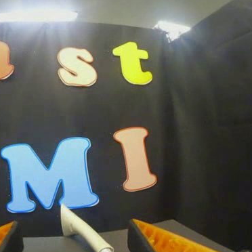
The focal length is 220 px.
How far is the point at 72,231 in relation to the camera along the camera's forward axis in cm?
51.0

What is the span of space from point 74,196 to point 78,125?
32.5 centimetres

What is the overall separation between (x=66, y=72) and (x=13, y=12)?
2320 mm

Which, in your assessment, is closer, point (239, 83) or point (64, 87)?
point (239, 83)

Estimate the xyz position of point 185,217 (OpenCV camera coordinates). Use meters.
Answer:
(0.286, 0.451, 0.883)

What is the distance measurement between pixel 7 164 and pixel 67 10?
2696 mm

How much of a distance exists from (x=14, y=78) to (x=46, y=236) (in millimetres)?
754

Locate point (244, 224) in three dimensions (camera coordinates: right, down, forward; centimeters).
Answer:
(47.2, 40.4, 67.0)

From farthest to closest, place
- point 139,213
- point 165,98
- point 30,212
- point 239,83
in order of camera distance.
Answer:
point 165,98 → point 139,213 → point 239,83 → point 30,212

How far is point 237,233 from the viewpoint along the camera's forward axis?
0.681 meters

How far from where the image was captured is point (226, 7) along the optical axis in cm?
80.3

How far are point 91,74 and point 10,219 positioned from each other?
78.4 cm

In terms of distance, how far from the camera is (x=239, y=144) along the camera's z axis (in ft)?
2.517

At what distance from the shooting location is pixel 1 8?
7.066 feet

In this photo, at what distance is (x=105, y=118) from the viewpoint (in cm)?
93.7

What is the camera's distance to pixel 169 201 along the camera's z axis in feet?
3.098

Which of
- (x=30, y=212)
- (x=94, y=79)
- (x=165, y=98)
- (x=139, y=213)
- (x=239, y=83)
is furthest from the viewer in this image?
(x=165, y=98)

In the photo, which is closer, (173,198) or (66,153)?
(66,153)

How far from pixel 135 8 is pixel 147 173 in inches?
107.19

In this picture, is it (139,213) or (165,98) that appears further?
(165,98)

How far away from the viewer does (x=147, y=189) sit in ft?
3.020

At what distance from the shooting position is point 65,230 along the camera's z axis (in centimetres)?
52.2

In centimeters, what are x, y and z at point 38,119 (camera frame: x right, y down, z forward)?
(-34.2, -3.0, 82.4)
